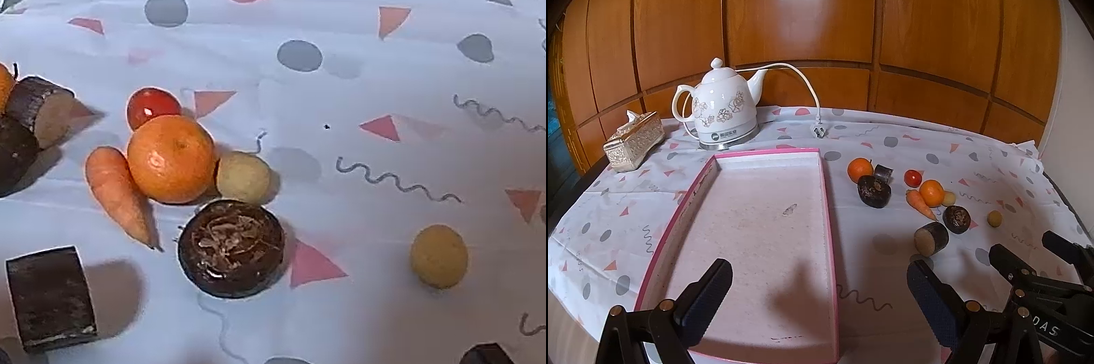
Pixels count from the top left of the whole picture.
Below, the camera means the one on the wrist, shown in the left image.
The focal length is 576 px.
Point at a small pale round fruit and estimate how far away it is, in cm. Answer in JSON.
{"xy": [245, 178], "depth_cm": 26.0}
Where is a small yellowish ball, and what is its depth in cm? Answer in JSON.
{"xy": [439, 255], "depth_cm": 23.2}
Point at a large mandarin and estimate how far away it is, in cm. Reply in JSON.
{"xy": [170, 160], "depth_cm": 25.1}
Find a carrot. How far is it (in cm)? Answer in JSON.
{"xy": [119, 194], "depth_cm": 25.0}
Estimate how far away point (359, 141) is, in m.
0.320
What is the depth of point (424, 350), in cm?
21.2
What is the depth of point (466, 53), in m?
0.396
